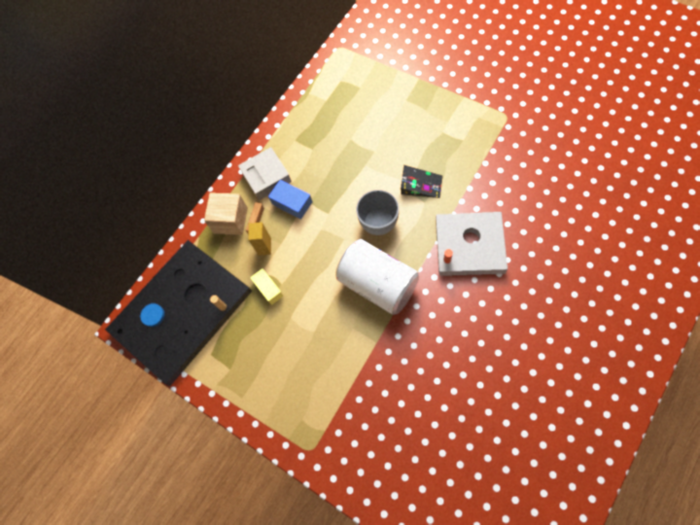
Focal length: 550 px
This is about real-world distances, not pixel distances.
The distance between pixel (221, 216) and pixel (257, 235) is 7.9 centimeters.
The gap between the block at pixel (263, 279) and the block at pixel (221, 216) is 8.3 centimeters.
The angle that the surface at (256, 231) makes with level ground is 1°.
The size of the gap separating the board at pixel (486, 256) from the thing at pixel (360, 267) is 3.7 centimeters.
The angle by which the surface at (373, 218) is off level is 0°.
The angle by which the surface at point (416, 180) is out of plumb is 70°.
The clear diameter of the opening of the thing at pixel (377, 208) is 6.3 centimeters.
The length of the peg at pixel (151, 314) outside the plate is 0.8 centimeters.
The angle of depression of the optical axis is 68°.
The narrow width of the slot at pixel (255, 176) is 1.5 centimeters.
